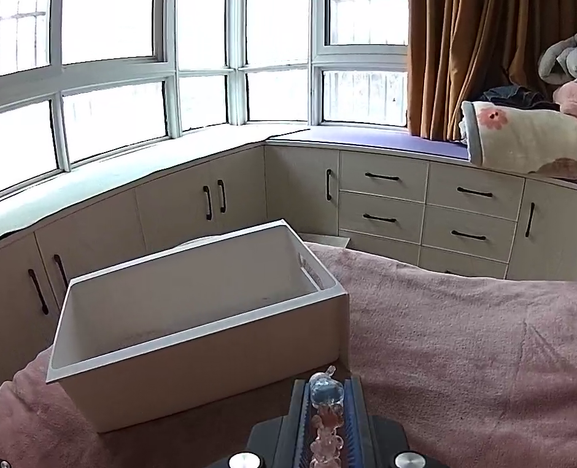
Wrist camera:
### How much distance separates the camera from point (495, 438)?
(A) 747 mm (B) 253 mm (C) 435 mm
B

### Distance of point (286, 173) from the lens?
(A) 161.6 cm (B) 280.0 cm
A

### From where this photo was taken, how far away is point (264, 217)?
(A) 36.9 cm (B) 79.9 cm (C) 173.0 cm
C

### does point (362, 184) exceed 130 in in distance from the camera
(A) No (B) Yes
A

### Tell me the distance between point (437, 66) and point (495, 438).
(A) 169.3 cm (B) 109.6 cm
A

